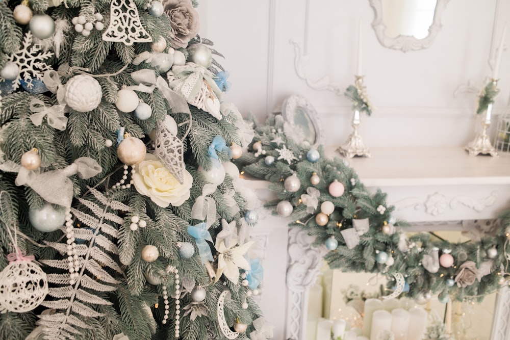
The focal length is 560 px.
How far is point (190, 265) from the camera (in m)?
1.11
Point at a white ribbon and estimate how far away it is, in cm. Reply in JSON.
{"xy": [163, 87], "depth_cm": 107.8}
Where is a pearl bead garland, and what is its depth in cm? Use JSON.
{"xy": [72, 249], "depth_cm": 100.6}
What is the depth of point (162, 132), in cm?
107.7
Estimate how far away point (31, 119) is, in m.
0.96
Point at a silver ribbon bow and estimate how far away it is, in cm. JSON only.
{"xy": [54, 179], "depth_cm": 96.9}
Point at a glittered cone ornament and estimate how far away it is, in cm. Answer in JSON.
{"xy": [170, 151], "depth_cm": 106.6}
